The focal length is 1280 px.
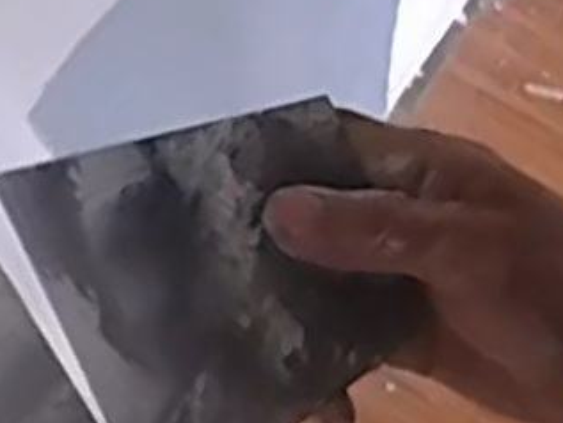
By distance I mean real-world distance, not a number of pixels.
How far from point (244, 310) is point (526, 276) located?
0.079 meters

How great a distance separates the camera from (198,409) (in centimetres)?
35.0

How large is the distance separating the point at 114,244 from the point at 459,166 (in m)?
0.099

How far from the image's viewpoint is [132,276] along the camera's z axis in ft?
1.151

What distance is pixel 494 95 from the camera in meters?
2.020

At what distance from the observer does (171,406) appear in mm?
348

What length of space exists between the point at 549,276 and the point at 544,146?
1611 mm

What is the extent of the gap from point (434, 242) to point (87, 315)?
0.309ft

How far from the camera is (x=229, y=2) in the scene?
1.174m

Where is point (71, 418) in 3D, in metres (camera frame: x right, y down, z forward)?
(-0.056, 0.056, 0.348)

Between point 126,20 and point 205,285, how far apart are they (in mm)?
782

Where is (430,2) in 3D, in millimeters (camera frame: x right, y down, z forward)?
(216, -302, 1854)

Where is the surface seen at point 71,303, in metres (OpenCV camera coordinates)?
(-0.055, 0.024, 0.343)

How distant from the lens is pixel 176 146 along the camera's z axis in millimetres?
360

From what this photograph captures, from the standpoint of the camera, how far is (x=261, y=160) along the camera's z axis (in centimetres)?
36.9

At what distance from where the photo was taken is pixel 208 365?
13.91 inches

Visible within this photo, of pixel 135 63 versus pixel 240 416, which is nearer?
pixel 240 416

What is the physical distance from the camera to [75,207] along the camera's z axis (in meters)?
0.347

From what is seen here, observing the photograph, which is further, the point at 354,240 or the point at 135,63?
the point at 135,63

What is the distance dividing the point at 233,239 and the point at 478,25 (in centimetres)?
178.9
